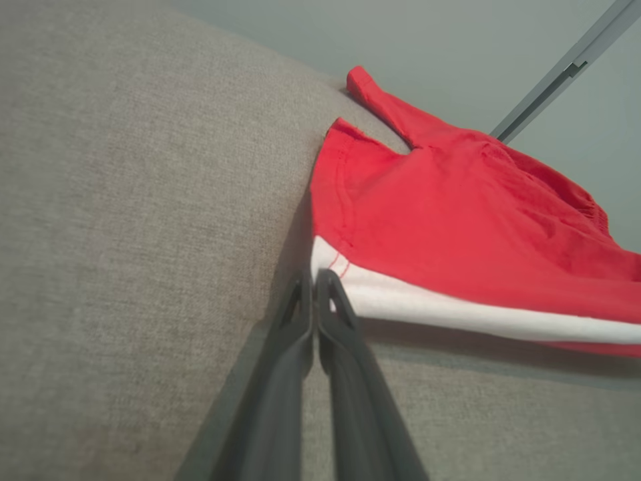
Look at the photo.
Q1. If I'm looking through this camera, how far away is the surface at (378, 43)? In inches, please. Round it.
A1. Around 21 in.

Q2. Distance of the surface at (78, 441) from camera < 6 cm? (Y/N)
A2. N

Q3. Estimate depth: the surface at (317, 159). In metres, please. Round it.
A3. Roughly 0.19 m.

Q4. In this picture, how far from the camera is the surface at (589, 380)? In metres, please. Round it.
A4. The depth is 0.20 m.

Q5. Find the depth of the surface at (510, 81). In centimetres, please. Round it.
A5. It's 62 cm away.

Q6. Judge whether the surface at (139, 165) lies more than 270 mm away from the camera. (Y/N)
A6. N

